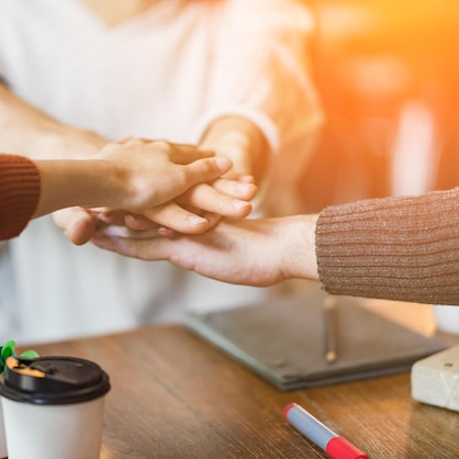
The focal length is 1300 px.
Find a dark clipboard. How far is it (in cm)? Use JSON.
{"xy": [302, 340], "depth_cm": 139.1}
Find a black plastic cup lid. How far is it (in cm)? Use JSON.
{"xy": [53, 380], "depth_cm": 103.3}
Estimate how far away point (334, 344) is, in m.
1.366
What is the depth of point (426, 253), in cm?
118.6
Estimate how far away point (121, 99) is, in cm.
179.4
